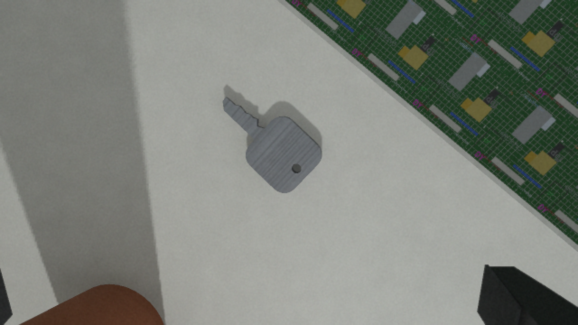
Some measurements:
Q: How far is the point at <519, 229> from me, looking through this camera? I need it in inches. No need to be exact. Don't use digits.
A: seven inches
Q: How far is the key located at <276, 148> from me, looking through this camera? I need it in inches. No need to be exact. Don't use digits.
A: seven inches
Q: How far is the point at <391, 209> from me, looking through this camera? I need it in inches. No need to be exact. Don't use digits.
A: seven inches
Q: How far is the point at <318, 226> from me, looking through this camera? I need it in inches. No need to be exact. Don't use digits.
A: seven inches
